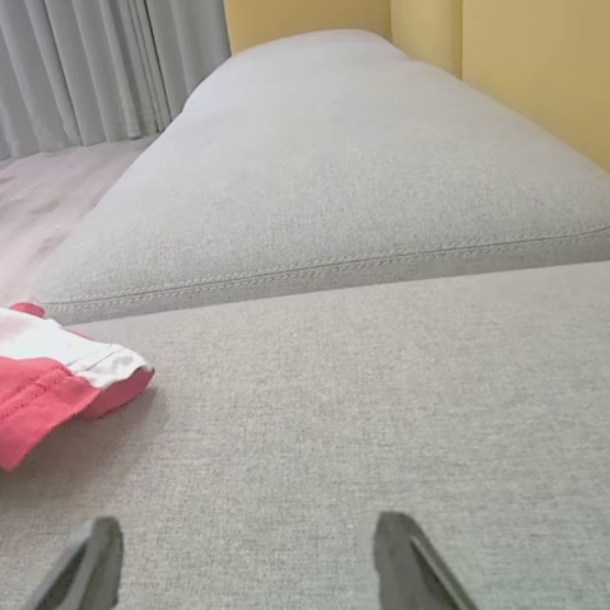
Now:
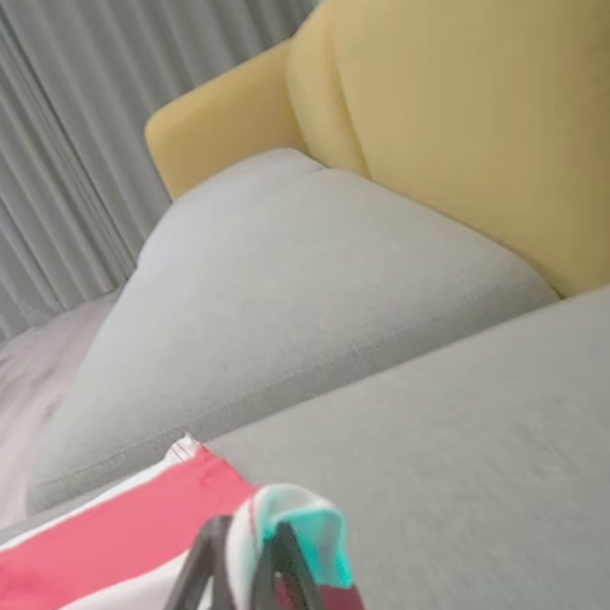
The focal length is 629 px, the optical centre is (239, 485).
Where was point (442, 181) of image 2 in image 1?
[560, 101]
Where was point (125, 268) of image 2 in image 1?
[161, 115]
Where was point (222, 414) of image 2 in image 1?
[276, 277]
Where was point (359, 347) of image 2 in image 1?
[450, 245]
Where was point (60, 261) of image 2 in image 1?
[90, 88]
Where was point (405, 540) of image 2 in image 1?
[558, 450]
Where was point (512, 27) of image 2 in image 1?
out of view
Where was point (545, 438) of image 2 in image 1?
out of view
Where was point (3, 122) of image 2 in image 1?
out of view
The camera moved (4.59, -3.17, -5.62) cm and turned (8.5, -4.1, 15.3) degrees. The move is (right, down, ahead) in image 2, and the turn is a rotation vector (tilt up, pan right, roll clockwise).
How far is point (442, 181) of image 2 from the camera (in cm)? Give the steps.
In image 1: (560, 101)
Lens distortion: too large to triangulate
Depth by eye ≈ 82.7 cm
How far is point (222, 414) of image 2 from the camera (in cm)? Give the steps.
In image 1: (276, 277)
Lens distortion: small
Corrected for the turn = (276, 277) rotated by (-8.5, 4.1, -15.3) degrees = (276, 367)
Shift in x = 276 - 222 = 54 px
Pixels from centre = 276 - 239 = 37 px
Depth = (focal length · move right - pixels from centre · move ahead) / shift = (629 · 4.59 - 37 · (-5.62)) / 54 = (2887.11 - (-207.94)) / 54 = 3095.05 / 54 = 57.3 cm
